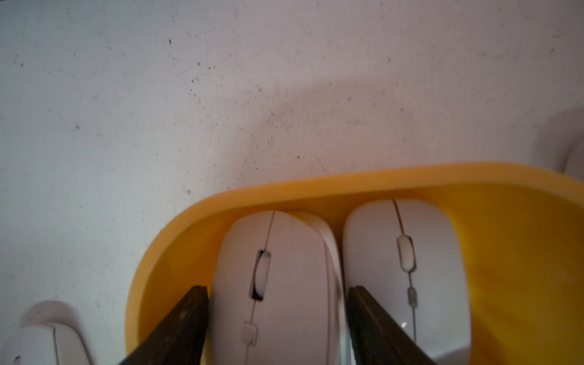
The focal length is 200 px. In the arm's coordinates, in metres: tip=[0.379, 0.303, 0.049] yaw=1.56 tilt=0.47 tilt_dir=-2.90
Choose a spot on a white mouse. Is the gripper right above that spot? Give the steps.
White mouse: at (402, 256)
Going straight down, the gripper lands at: (285, 298)
Gap right in the image ≈ 0.050 m
Gap up in the image ≈ 0.023 m
Image right, in the arm's axes = (cos(yaw), sin(yaw)) = (cos(1.56), sin(1.56)) = (0.011, 1.000)
Image up, in the arm's axes = (-sin(yaw), cos(yaw)) = (-1.000, 0.011)
Move = gap right * image right + gap up * image up = 0.050 * (0.011, 1.000) + 0.023 * (-1.000, 0.011) = (-0.022, 0.050) m
New position = tip + move = (0.379, 0.303) + (-0.022, 0.050) = (0.357, 0.353) m
Length of the move = sqrt((-0.022)^2 + 0.050^2) = 0.055 m
Lined up (within 0.02 m)? 0.055 >= 0.02, so no
